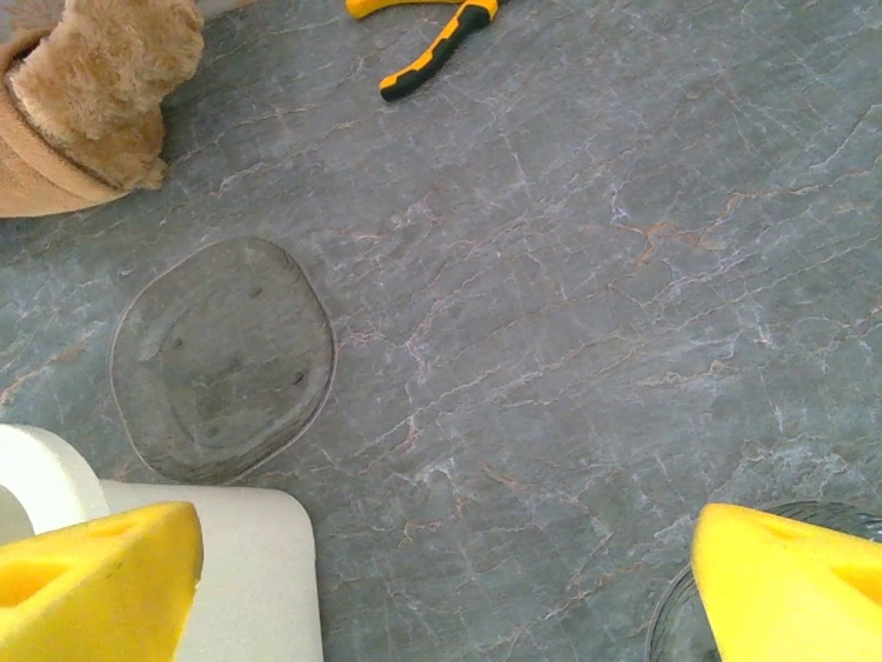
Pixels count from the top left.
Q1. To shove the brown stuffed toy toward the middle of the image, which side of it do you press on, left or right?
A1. Left.

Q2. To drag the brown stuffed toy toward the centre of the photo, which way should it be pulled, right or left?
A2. Right.

